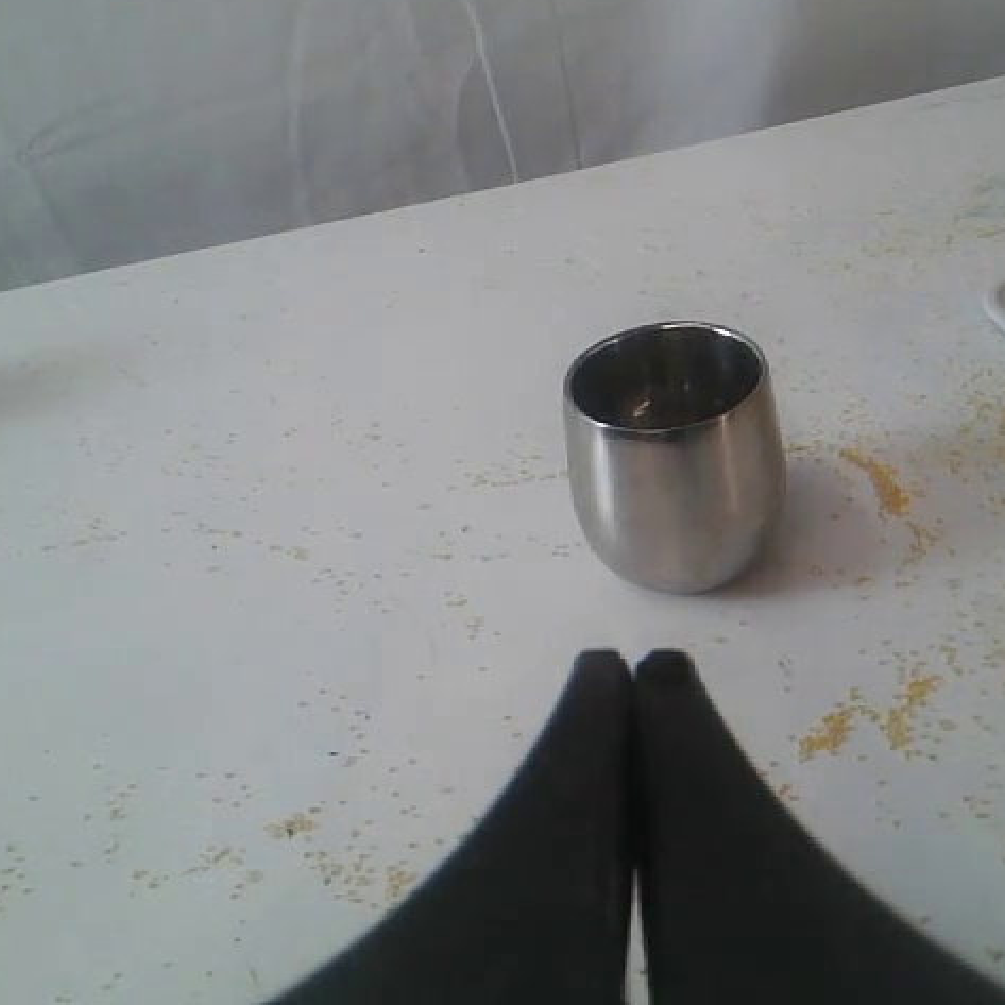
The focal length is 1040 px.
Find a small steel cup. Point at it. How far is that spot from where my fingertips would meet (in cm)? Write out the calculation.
Where the fingertips would meet: at (631, 727), depth ~ 12.0 cm
Small steel cup: at (670, 409), depth ~ 36.8 cm
Ahead = object depth - fingertip depth = 36.8 - 12.0 = 24.8 cm
Right of the fingertips ~ 1.7 cm
Down from the fingertips ~ -4.6 cm
Straight-line distance = sqrt(ahead**2 + right**2 + down**2) = sqrt(24.8**2 + 1.7**2 + (-4.6)**2) = 25.3 cm
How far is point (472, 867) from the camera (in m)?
0.075
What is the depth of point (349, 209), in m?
0.747
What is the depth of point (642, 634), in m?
0.341
